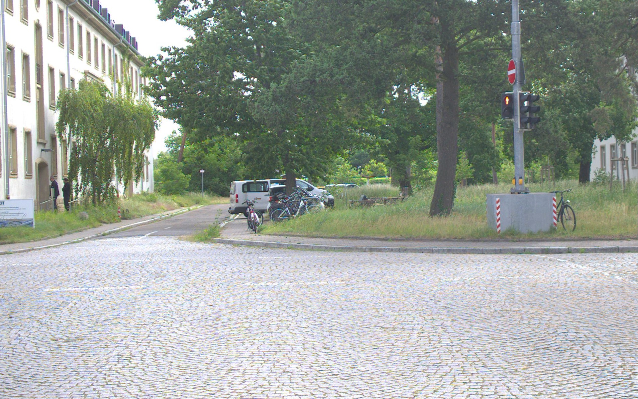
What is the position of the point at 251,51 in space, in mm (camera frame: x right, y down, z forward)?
(-2622, -5680, 45241)

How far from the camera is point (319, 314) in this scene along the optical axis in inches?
524

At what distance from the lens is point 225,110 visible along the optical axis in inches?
1821

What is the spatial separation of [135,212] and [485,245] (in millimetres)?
33540

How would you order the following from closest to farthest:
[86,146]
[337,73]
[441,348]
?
[441,348], [337,73], [86,146]

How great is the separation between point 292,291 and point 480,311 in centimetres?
352

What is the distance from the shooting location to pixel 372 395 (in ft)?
26.4

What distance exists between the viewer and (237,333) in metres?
11.5

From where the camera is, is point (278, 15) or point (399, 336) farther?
point (278, 15)

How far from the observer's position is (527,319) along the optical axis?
1252cm

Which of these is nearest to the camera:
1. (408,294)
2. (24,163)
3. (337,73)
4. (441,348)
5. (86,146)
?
(441,348)

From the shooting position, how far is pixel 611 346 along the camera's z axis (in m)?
10.4

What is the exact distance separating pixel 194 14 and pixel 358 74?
21.6 meters

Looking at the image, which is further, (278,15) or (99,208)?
(99,208)

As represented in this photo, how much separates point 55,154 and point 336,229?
92.2ft

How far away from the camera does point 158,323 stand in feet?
41.7

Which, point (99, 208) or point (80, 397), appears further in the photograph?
point (99, 208)

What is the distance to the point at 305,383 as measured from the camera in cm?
869

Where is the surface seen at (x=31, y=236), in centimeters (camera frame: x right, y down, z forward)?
(-889, 127, 3541)

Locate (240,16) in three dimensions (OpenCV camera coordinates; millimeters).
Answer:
(-3041, -7010, 45015)

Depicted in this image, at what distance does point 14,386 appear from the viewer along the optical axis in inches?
346

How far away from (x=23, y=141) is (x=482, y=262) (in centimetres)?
3350

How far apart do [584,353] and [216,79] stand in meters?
41.1
